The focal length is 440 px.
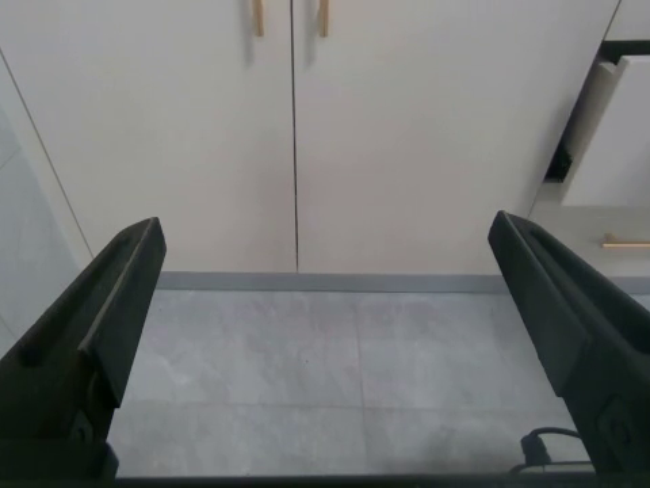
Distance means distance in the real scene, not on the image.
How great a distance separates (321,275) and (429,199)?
0.298 m

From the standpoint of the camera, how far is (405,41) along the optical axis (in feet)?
1.789

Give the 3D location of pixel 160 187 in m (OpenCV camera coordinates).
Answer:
(-0.261, -0.089, 0.682)

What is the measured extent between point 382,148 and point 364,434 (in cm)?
45.8

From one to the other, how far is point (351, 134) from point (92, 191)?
0.416m

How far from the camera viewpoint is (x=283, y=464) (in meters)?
0.686

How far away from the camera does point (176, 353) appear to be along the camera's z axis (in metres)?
0.822

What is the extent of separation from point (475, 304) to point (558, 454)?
11.92 inches

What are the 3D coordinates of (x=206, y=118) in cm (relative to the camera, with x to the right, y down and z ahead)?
(-16.5, -17.3, 60.3)

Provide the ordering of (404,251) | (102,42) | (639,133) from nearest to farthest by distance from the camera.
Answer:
(102,42) < (639,133) < (404,251)

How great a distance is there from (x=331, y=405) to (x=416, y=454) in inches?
6.13

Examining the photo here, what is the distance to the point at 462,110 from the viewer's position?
61.4cm

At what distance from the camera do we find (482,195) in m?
0.720

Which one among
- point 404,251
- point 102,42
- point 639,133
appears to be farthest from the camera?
point 404,251

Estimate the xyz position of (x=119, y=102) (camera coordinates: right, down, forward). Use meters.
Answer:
(-0.279, -0.192, 0.581)

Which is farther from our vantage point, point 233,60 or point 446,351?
point 446,351

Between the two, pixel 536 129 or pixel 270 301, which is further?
pixel 270 301

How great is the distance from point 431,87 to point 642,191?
403 millimetres

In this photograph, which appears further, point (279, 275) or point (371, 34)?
point (279, 275)

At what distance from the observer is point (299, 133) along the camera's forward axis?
2.059 feet

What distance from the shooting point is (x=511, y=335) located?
87.7 cm

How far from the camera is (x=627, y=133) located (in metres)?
0.646

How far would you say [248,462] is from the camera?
684 millimetres
